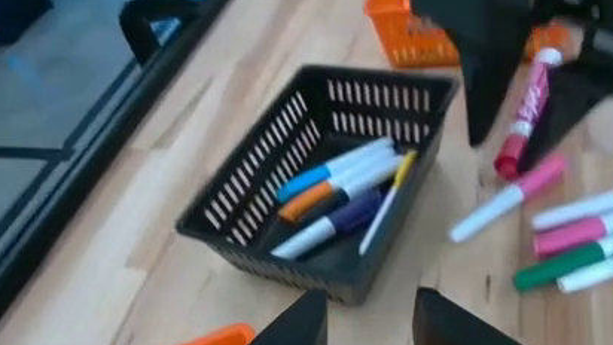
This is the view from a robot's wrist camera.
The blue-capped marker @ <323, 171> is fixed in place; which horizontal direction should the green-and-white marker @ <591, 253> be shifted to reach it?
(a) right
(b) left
(b)
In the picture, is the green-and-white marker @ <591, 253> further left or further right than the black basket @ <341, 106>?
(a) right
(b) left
(a)
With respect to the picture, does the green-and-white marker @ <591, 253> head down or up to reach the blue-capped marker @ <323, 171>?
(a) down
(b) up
(b)
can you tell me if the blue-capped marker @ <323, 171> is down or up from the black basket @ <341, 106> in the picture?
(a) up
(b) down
(b)
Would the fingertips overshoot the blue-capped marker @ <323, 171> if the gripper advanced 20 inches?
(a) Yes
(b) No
(a)
